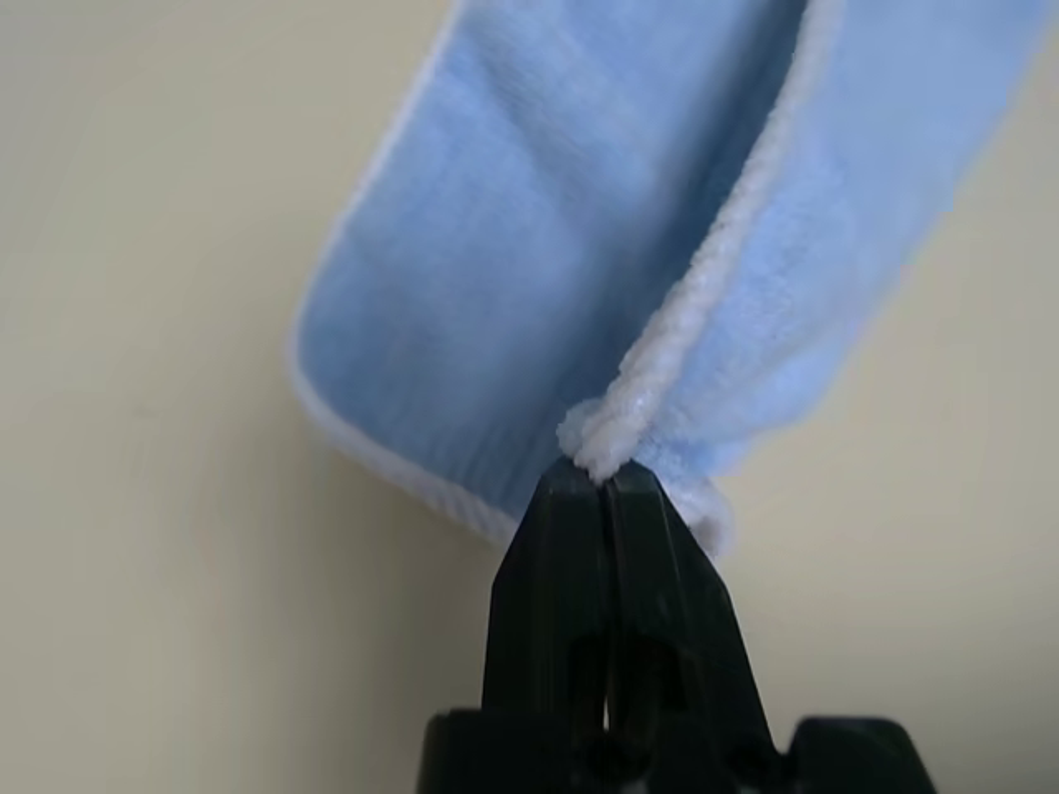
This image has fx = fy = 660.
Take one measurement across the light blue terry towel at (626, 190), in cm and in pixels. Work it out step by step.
Actual size ≈ 14.9 cm
Opposite edges: (421, 79), (864, 320)
Size in the image = √((864 - 421)² + (320 - 79)²) = 504 px
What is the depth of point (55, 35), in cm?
21.0
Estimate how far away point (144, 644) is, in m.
0.19
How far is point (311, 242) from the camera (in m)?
0.20
